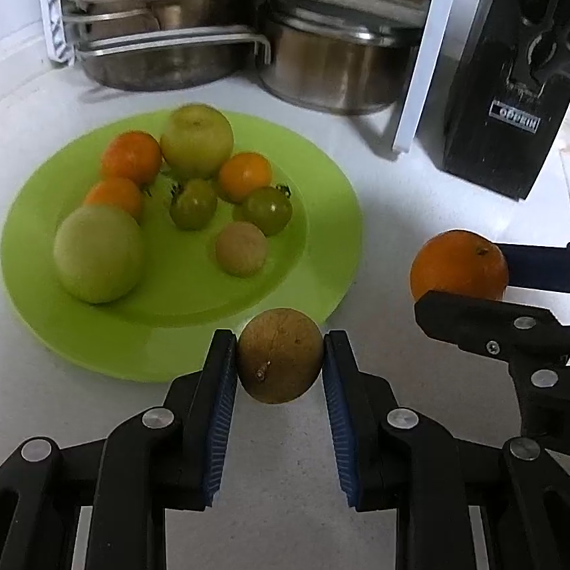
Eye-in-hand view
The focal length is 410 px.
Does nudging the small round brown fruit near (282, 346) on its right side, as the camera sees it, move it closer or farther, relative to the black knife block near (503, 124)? Farther.
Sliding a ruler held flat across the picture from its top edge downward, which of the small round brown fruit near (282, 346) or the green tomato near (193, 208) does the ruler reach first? The green tomato.
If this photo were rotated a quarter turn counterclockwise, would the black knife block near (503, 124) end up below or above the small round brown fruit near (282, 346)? Above.
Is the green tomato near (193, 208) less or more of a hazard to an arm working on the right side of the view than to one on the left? Less.
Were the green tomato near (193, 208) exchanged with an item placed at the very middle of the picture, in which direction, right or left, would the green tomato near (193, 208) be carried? Right.
